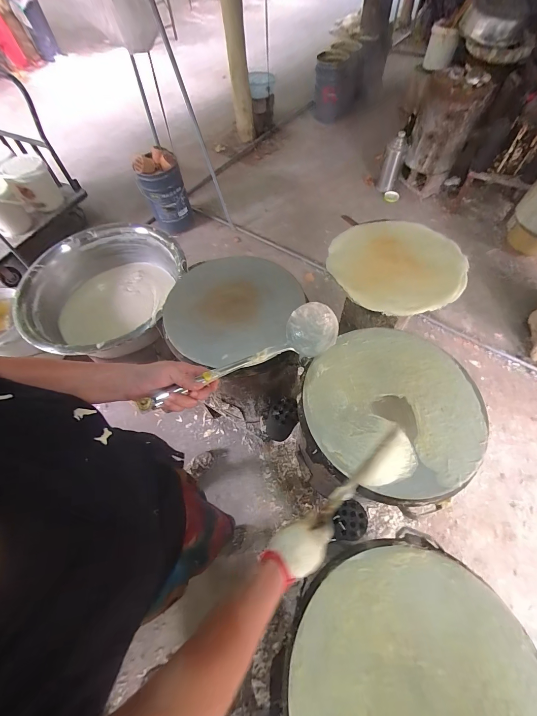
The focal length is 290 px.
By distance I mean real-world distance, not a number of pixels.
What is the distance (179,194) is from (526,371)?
7.619ft

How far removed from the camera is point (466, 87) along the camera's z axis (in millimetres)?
1966

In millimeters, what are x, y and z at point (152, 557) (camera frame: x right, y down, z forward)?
(-173, 296, 434)

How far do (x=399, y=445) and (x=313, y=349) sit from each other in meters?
0.26

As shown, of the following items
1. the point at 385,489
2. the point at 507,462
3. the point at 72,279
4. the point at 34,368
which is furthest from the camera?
the point at 507,462

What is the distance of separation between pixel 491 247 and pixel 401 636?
8.118 feet

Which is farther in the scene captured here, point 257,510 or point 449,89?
point 449,89

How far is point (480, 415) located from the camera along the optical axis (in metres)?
0.63

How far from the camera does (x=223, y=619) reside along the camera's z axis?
0.39 m

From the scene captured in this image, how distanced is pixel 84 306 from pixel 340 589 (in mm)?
1188

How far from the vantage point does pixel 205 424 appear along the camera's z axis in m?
1.48

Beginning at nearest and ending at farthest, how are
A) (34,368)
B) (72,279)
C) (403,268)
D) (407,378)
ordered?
(34,368) < (407,378) < (403,268) < (72,279)

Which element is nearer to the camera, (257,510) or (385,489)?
(385,489)

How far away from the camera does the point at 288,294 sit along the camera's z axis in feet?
2.55

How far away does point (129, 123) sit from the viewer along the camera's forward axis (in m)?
2.16

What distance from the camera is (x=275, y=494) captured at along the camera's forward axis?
1.30 meters

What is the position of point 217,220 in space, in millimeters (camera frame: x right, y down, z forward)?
(-383, -1032, 2200)

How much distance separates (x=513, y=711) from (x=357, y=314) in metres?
0.88

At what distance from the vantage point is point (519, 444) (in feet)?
4.57

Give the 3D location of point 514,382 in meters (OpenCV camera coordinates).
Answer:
(1.287, 0.126, 1.532)

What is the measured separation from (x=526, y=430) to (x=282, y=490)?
3.961 feet

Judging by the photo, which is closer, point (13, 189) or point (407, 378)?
point (407, 378)

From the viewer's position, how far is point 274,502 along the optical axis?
1.28 metres
